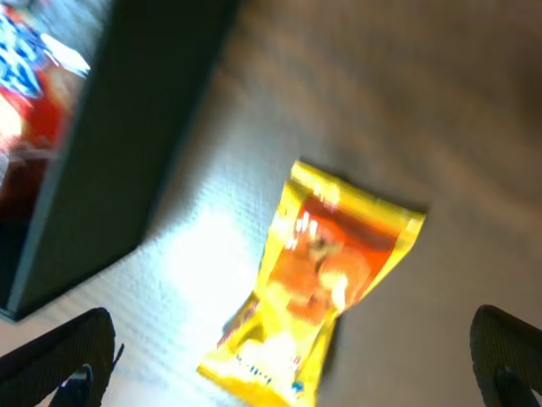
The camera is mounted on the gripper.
The approach-axis offset between the TCP and the box at (128, 154) is 74 millimeters.
The lateral correction needed for the box at (128, 154) is to the left.
For the arm to point straight at the box at (128, 154), its up/down shift in the gripper's own frame is 26 millimeters up.
